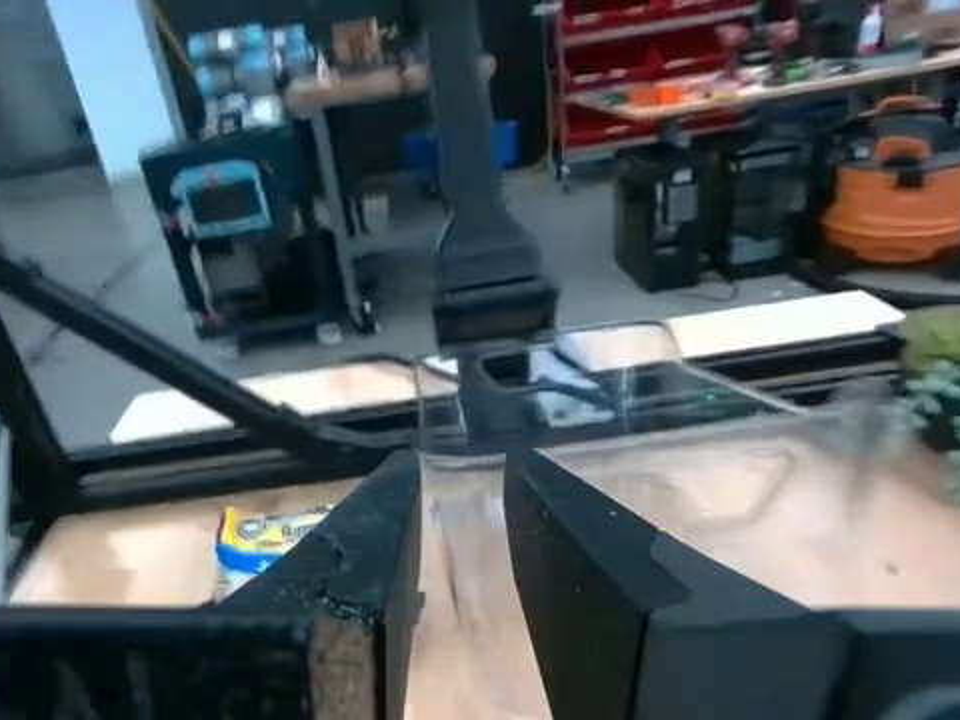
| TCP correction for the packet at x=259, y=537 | left: 98 mm / down: 190 mm |
